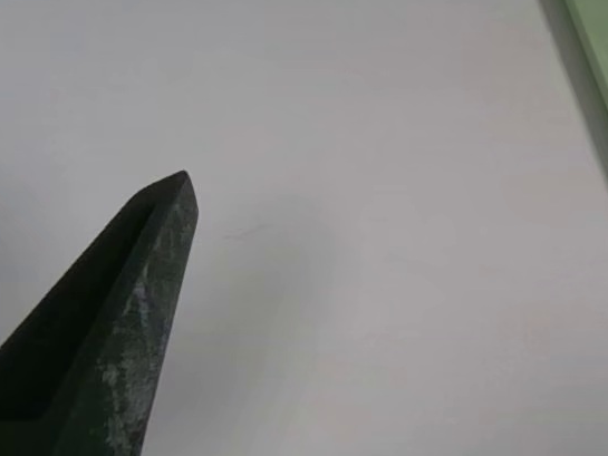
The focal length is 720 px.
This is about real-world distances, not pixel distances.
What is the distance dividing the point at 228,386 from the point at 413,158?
4.35 inches

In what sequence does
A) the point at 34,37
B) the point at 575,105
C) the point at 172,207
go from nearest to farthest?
the point at 172,207
the point at 575,105
the point at 34,37

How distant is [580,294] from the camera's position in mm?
264

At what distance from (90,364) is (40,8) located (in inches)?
10.10

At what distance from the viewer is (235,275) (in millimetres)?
277

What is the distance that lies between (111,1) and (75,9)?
0.01 meters

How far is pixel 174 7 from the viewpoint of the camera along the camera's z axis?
0.991ft

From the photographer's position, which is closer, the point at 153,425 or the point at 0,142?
the point at 153,425

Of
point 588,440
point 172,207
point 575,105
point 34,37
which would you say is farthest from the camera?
point 34,37

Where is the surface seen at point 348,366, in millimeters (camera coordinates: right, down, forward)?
(17, 51, 266)

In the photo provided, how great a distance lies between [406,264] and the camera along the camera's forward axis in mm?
272

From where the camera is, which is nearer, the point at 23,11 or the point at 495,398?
the point at 495,398

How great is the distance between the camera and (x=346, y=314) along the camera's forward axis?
270 millimetres

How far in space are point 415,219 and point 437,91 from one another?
0.05 m

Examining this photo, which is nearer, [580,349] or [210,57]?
[580,349]

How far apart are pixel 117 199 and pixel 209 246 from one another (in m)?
0.04

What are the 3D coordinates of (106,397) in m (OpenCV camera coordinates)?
(-0.023, 0.020, 0.090)

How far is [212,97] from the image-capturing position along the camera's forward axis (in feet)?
0.96

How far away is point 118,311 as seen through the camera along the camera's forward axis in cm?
9.5

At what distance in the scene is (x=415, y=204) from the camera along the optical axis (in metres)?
0.28

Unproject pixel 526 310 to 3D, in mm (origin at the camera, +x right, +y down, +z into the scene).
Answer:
(84, 31, 264)

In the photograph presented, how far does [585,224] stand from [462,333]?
65 millimetres

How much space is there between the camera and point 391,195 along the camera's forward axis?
0.912 feet
